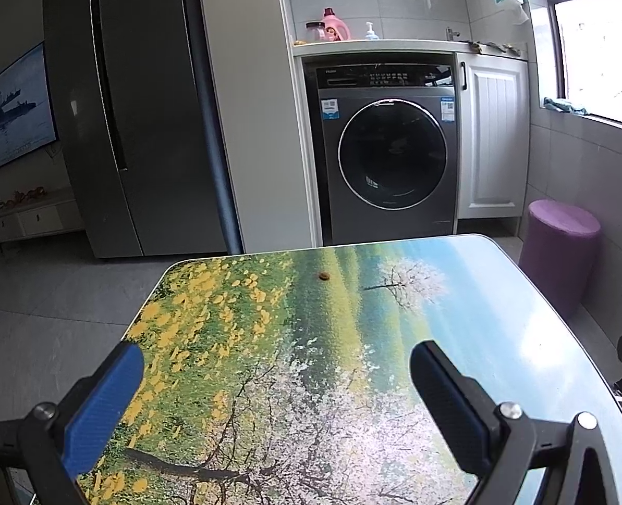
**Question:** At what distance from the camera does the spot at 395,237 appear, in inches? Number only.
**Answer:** 57.3

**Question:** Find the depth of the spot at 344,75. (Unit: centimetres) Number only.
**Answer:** 114.9

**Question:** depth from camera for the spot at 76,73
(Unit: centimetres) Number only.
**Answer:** 109.6

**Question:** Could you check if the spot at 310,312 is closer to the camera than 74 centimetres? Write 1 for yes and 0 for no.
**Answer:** 1

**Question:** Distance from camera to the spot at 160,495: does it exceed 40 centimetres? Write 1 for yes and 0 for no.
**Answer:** 0

